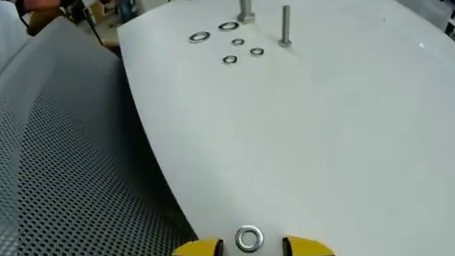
Prompt: Estimate the lone washer at (248, 239)'s real width, not how big it looks in the image.
Response: The breadth of the lone washer at (248, 239) is about 2.0 cm.

Prompt: Compare the depth of the lone washer at (248, 239) and the table at (381, 132). Which is farther?
Response: Of the lone washer at (248, 239) and the table at (381, 132), the one with the larger depth is the table.

